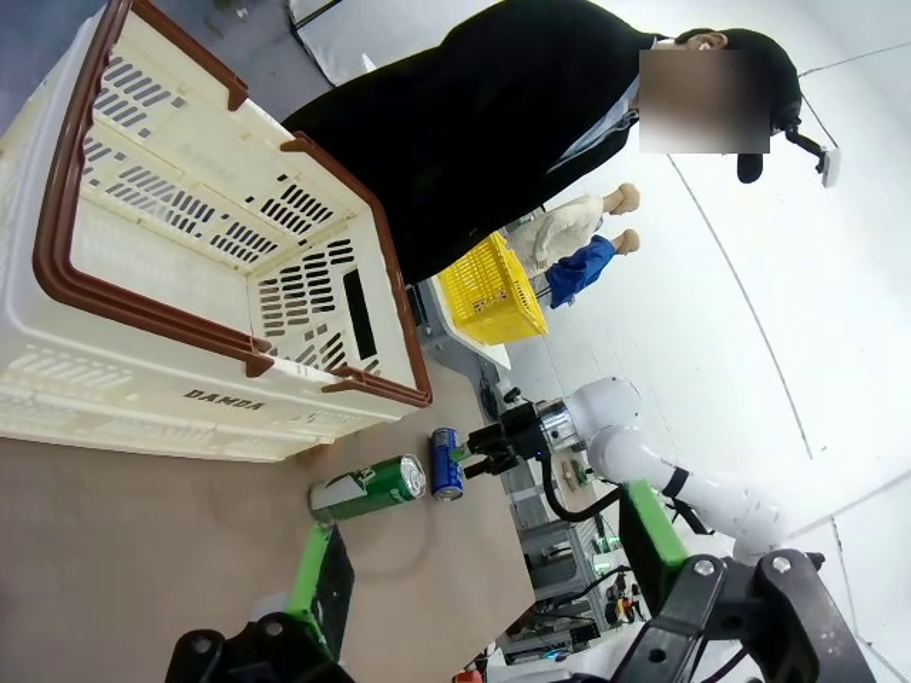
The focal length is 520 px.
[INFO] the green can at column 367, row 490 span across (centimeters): 5
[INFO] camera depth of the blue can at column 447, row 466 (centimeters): 90
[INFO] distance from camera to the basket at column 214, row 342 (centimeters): 25
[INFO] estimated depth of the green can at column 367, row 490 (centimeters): 55
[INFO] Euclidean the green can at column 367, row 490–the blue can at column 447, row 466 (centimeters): 36
